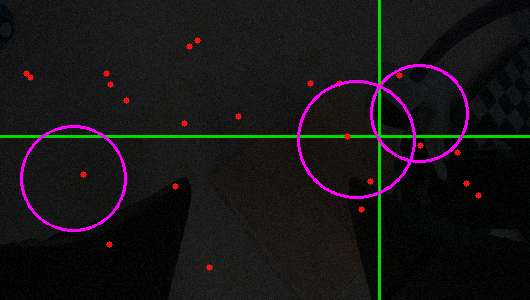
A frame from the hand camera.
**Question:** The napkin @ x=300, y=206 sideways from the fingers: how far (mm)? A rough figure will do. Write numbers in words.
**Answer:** Forty-one millimetres to the right.

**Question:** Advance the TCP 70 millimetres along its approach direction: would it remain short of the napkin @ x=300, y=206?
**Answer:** Yep.

